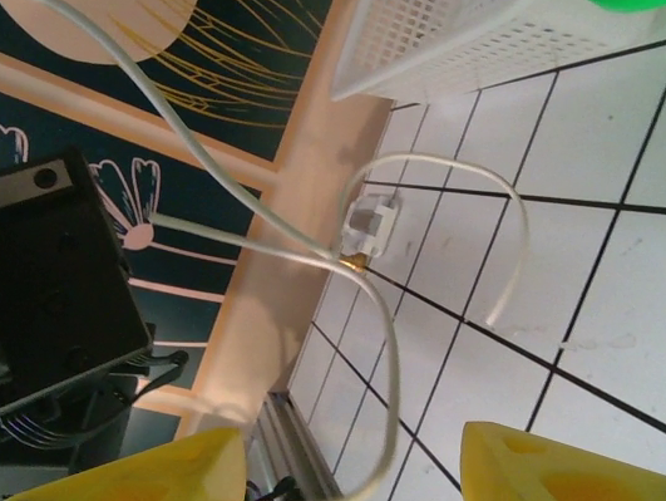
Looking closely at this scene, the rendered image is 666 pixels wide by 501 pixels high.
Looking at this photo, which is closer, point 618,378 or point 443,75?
point 618,378

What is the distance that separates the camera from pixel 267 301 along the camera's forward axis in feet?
2.385

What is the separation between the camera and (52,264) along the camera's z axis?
128 millimetres

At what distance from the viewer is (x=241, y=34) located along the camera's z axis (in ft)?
2.166

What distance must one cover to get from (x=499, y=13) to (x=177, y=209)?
0.512 m

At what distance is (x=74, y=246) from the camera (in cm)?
13.1

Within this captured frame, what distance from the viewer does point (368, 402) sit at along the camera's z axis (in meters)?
0.467

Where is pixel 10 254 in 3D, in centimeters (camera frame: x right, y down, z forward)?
(-8.2, 0.1, 12.7)

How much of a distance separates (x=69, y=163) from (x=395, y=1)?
0.496 m

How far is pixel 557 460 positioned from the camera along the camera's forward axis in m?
0.072

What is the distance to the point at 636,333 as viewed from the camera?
0.802 ft

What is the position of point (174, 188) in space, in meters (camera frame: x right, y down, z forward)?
(-0.211, -0.082, 0.667)

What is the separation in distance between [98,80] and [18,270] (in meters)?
0.579

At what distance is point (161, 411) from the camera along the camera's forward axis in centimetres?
71.0

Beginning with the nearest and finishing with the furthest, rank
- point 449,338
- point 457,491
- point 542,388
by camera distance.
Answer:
1. point 542,388
2. point 457,491
3. point 449,338

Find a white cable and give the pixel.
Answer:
(391, 382)

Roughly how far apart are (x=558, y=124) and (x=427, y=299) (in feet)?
0.569

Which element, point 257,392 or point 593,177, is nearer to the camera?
point 593,177
